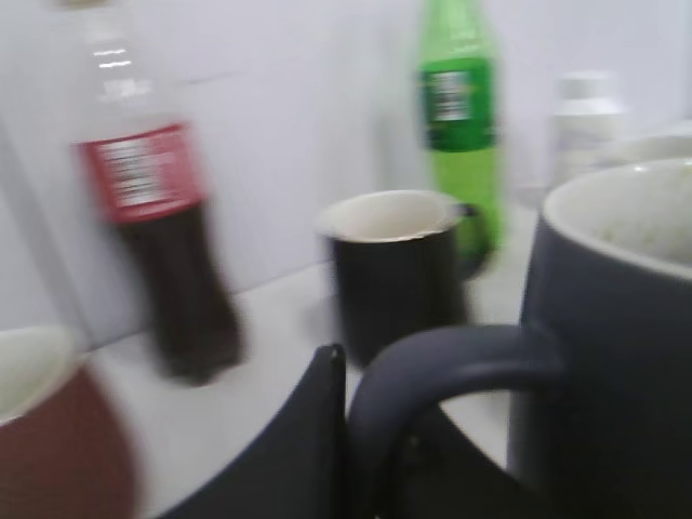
Q: Which is farther out, pixel [30, 391] or pixel [110, 292]? Answer in a sentence.
A: Pixel [110, 292] is farther.
Q: Which is farther out, pixel [641, 97] or pixel [133, 244]? Answer in a sentence.
A: Pixel [641, 97] is farther.
Q: Which is farther out, pixel [21, 492] or pixel [448, 356]? Answer in a sentence.
A: Pixel [21, 492] is farther.
Q: How far into the scene is pixel [29, 271], counting from the camera? Tell me briefly.
A: Approximately 365 mm.
